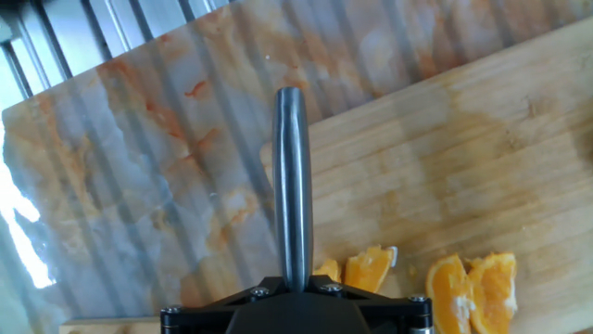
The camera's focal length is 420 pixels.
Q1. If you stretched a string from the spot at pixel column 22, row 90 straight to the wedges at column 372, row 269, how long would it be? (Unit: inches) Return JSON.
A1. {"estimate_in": 13.5}

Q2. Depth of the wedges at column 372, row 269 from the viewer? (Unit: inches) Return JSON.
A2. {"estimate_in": 13.0}

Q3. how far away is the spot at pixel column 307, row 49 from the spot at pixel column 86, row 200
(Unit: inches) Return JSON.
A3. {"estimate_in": 9.4}

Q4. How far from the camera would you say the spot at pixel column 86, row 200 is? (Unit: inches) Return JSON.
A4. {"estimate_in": 15.0}

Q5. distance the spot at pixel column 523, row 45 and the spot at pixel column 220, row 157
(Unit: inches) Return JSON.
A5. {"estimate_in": 10.5}

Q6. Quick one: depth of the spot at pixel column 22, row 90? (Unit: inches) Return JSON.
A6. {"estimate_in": 14.8}

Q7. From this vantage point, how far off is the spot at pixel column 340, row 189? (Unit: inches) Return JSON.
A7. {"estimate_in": 13.8}

